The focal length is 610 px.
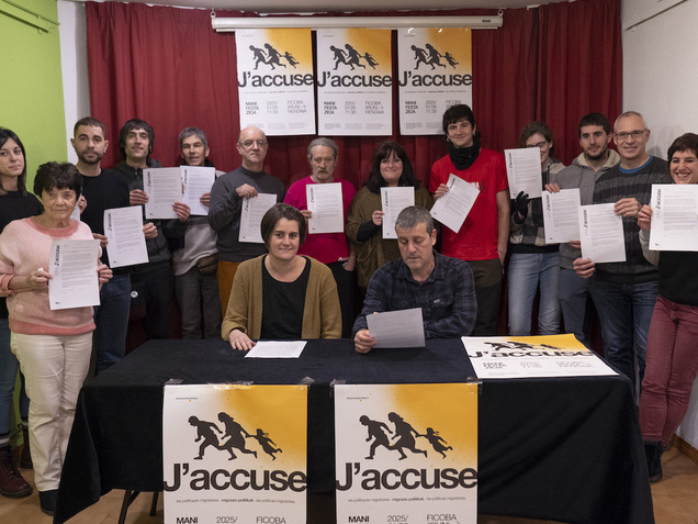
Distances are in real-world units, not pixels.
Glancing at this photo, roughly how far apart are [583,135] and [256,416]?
2.70 metres

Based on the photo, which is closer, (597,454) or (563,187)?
(597,454)

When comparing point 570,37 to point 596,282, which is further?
point 570,37

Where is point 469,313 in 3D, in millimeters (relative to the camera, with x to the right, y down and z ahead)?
(558, 239, 2816)

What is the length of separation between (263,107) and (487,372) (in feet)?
9.24

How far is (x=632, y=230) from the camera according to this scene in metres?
3.42

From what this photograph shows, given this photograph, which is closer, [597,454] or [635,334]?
[597,454]

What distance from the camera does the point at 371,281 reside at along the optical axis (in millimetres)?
2919

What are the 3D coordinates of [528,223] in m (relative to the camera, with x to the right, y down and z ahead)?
(1.17, -0.25, 3.93)

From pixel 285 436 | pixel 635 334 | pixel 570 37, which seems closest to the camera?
pixel 285 436

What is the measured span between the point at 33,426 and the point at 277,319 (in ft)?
4.15

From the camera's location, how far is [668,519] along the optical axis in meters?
2.85

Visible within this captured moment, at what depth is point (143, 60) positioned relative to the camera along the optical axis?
4334 millimetres

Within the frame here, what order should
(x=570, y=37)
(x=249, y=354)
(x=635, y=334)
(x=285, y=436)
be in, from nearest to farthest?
1. (x=285, y=436)
2. (x=249, y=354)
3. (x=635, y=334)
4. (x=570, y=37)

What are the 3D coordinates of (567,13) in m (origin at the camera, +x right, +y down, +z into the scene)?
(1.56, -1.76, 4.30)

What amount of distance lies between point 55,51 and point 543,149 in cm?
337

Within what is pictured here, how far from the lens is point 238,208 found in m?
3.94

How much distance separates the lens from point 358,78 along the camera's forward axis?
172 inches

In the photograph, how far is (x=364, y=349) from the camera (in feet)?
8.33

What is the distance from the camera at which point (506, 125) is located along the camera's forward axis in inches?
174

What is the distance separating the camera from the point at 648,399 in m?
3.25

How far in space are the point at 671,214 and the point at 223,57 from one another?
313 cm

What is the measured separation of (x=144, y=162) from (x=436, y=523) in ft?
9.54
